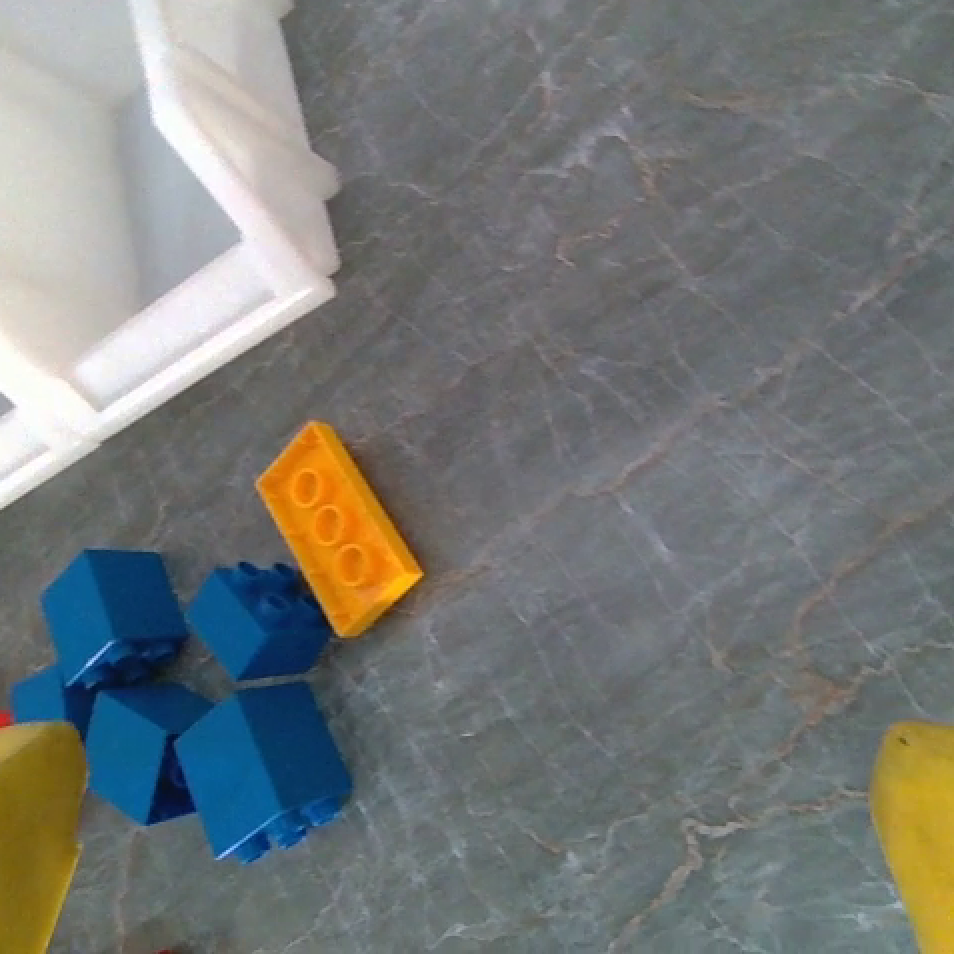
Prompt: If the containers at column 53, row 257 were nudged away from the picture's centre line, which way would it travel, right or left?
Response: Left.

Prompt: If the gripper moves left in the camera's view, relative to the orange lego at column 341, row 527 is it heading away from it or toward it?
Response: Toward it.

